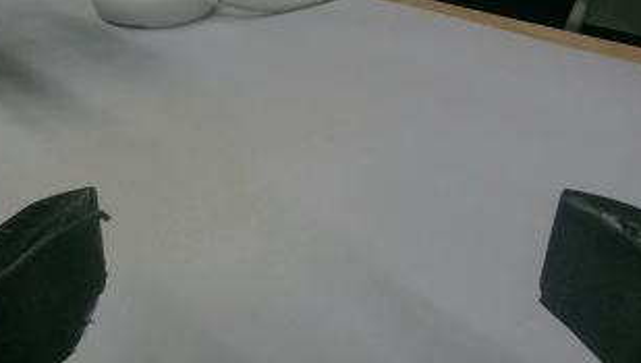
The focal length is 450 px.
| Euclidean distance the surface at 361,334 to the surface at 270,272 (inches) | 2 |
| Euclidean distance the surface at 183,75 to the surface at 409,113 (inches) | 6 |
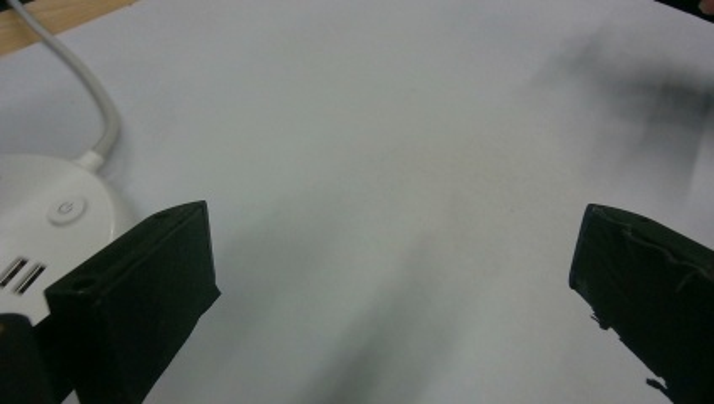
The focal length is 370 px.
| Euclidean distance the surface at 285,214 to the surface at 64,154 (inches) | 6 |
| Euclidean distance the surface at 189,290 to the surface at 420,367 (inches) | 5 |
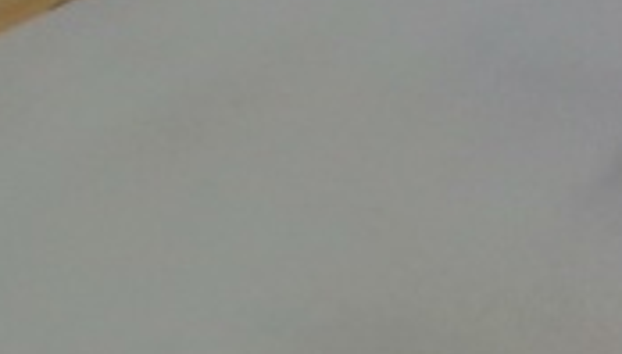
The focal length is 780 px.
| Euclidean distance the surface at 369,287 to the surface at 44,119 (inches) | 7 |
| Euclidean distance the surface at 244,209 to the surface at 291,105 (inches) | 3 |
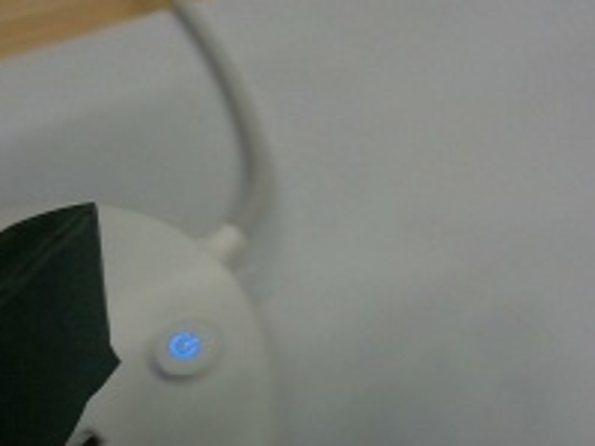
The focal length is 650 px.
| Euclidean distance the surface at 34,349 to the surface at 394,218 (inches) | 6 |
| Euclidean distance the surface at 337,301 to the surface at 528,218 (inches) | 3 |
